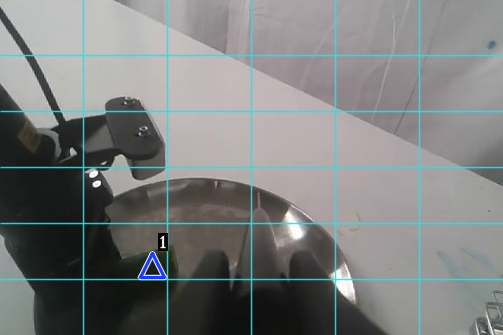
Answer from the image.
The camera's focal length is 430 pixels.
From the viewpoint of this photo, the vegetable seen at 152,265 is 35.8 cm away.
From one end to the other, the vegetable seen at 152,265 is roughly 4.4 cm.
